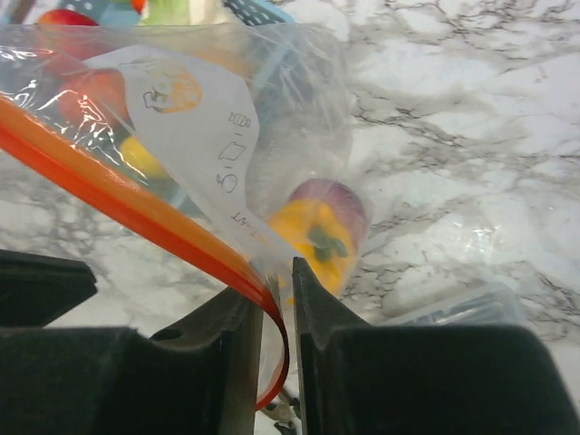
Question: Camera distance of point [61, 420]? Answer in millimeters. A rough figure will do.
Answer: 29 mm from the camera.

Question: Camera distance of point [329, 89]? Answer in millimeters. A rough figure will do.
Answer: 364 mm from the camera.

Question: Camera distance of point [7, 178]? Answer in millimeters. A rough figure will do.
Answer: 464 mm from the camera.

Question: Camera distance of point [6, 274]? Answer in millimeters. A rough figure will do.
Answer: 150 mm from the camera.

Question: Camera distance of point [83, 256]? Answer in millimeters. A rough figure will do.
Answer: 429 mm from the camera.

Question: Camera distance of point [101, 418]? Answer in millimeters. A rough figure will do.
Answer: 31 mm from the camera.

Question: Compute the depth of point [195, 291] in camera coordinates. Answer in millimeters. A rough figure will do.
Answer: Maybe 391 mm.

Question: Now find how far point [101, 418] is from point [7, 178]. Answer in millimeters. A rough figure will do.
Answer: Looks like 568 mm.

